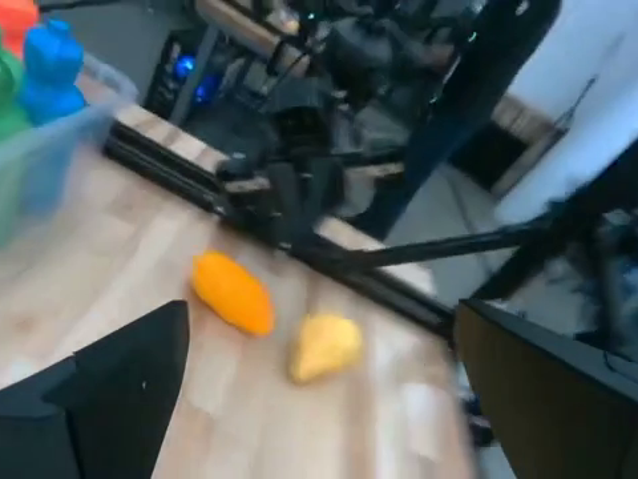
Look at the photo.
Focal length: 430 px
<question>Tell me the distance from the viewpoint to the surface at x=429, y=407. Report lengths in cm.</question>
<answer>Depth: 55.9 cm.</answer>
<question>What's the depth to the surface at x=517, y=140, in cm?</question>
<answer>Its depth is about 415.9 cm.</answer>
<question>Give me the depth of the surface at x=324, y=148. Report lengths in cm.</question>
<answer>40.8 cm, roughly.</answer>
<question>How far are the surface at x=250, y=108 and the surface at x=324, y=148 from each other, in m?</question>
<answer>Roughly 2.553 m in a straight line.</answer>
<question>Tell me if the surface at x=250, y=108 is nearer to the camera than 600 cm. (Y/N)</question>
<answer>Y</answer>
